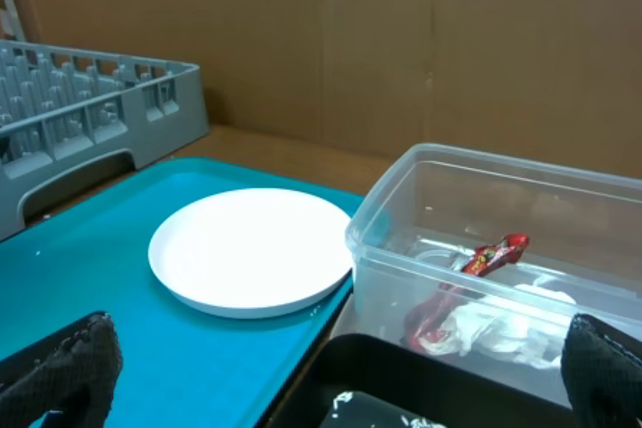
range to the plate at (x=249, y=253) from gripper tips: 341 millimeters.
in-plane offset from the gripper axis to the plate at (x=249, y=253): Left 84 millimeters; down 175 millimeters.
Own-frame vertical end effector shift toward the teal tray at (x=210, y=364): Down.
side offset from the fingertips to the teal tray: Left 89 millimeters.
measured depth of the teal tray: 316 millimeters.
